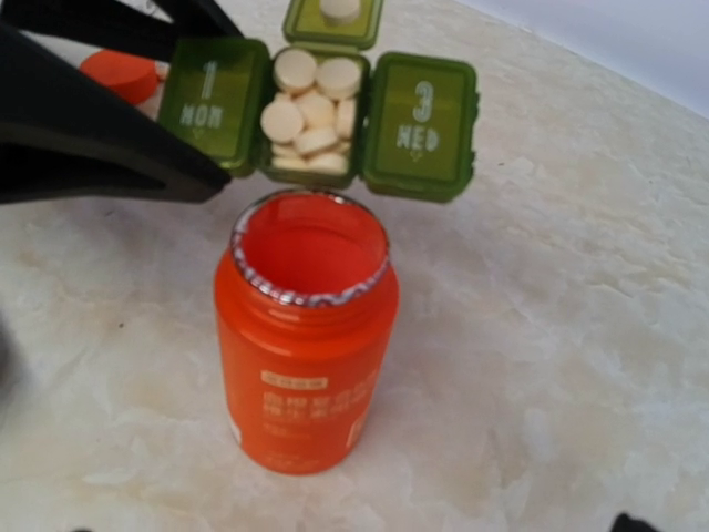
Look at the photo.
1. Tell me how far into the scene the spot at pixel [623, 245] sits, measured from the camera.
Approximately 0.314 m.
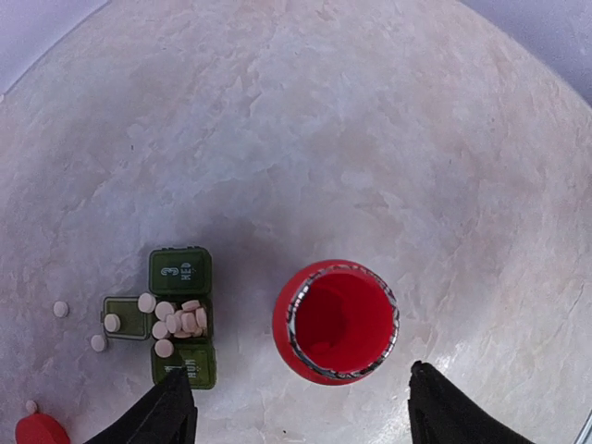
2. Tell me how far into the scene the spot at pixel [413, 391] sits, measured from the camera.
Approximately 0.091 m.
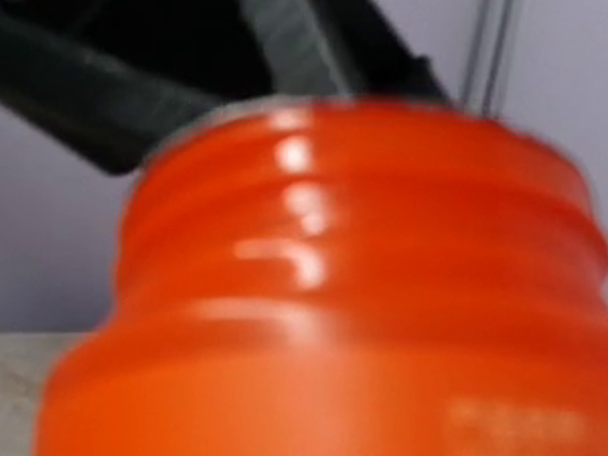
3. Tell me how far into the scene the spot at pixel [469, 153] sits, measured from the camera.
Approximately 0.070 m.
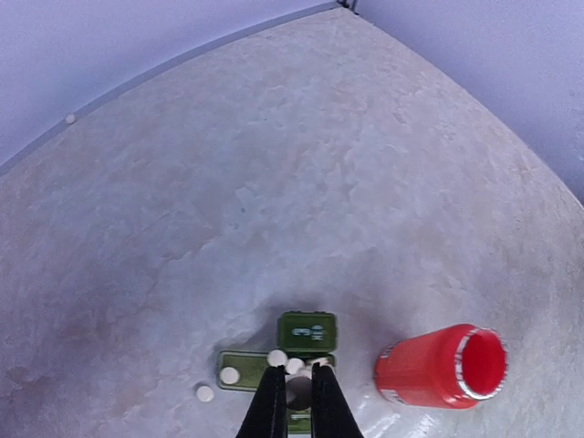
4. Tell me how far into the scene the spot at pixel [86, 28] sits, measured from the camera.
Approximately 0.255 m.
